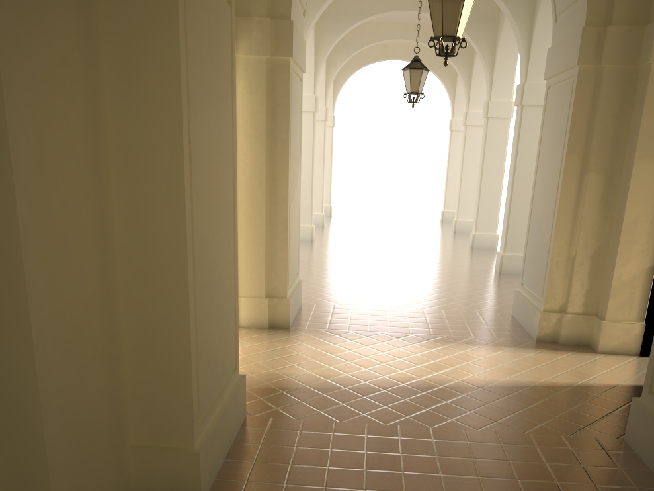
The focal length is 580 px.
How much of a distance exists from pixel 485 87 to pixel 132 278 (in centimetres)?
1826

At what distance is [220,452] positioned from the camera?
436cm

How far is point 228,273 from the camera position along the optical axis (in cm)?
472

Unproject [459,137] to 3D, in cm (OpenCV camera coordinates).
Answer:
(529, -422, 2403)

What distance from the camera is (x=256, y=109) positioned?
785 centimetres

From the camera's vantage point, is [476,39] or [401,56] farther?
[401,56]

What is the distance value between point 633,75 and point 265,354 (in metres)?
5.66

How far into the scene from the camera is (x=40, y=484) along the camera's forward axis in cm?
285

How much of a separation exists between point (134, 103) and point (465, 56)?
18162mm

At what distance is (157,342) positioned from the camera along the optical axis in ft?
12.3

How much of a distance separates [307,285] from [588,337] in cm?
519

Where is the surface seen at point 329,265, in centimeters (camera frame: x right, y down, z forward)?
(6, 47, 1338)

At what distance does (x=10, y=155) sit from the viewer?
2.62 m

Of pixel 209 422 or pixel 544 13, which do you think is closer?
pixel 209 422

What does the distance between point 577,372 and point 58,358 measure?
593cm

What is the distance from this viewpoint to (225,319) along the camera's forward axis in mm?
4663

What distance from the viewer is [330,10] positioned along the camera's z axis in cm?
1644

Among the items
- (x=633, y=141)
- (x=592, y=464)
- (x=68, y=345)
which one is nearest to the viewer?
(x=68, y=345)

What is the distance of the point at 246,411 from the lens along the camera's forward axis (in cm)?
543

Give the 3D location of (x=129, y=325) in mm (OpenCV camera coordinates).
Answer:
(-1289, 522, 3746)

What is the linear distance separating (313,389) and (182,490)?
2.36m

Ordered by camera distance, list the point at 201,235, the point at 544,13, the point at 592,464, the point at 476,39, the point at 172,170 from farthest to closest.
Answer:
1. the point at 476,39
2. the point at 544,13
3. the point at 592,464
4. the point at 201,235
5. the point at 172,170
